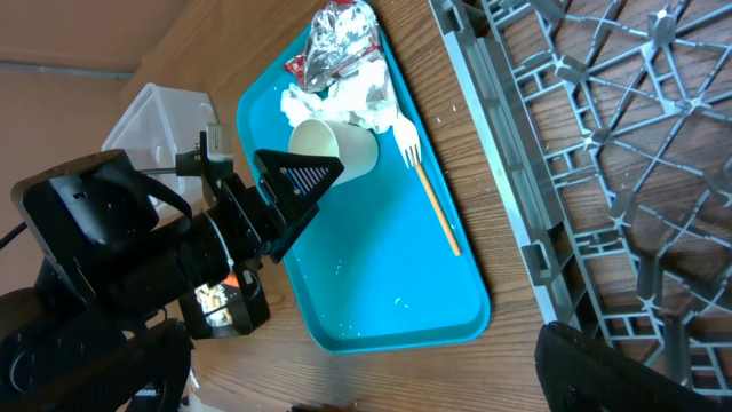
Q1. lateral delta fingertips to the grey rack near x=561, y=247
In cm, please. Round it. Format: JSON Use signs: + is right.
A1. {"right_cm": 16}

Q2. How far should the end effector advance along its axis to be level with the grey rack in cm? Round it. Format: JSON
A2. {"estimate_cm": 19}

